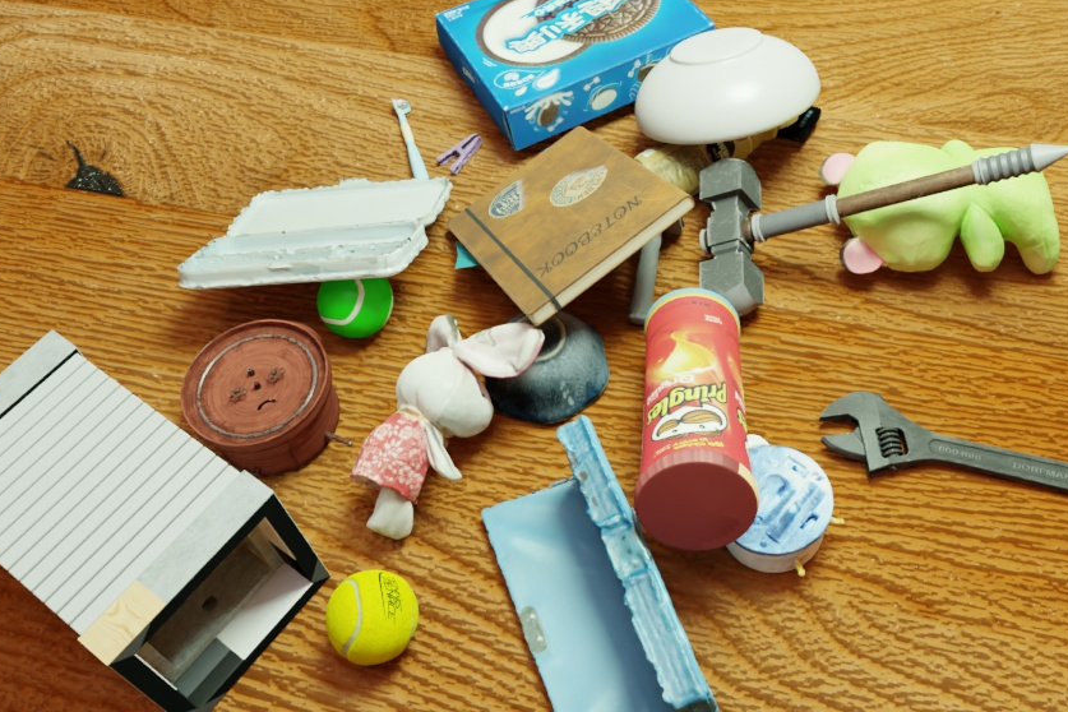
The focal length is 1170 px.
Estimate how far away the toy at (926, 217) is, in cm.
103.7
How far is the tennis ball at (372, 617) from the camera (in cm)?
85.0
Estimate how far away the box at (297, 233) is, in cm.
105.7
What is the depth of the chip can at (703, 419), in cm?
89.1
